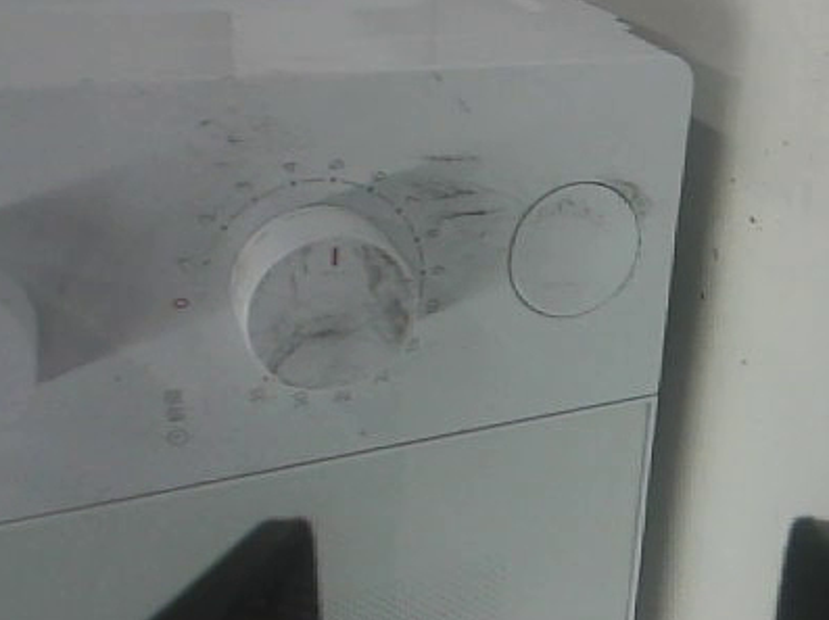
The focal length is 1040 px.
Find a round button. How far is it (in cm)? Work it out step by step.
Location: (575, 245)
Opposite edges: (575, 184), (575, 316)
Size in pixels = 316 - 184 = 132 px
True size: about 3.4 cm
Distance from the camera = focal length * true size / size in pixels = 1040 * 3.4 / 132 = 26.8 cm
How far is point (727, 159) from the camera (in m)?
0.27
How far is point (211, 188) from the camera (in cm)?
21.3
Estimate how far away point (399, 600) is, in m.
0.28
